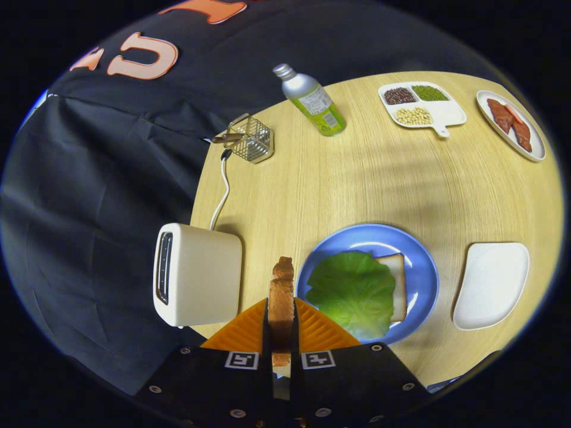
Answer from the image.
- Who's closer to the camera, pixel (188,126) or the browned toast slice @ (282,297)?
- The browned toast slice @ (282,297)
- How far away from the viewer does pixel (367,322) sit? A rough figure will do. Don't use digits.
- Twenty-one centimetres
- Say how far pixel (188,126) is from the browned toast slice @ (282,297). A rough figure will do. Don't use digits.
- One hundred five centimetres
- In this image, which is closer: pixel (238,89) or pixel (203,274)?
- Pixel (203,274)
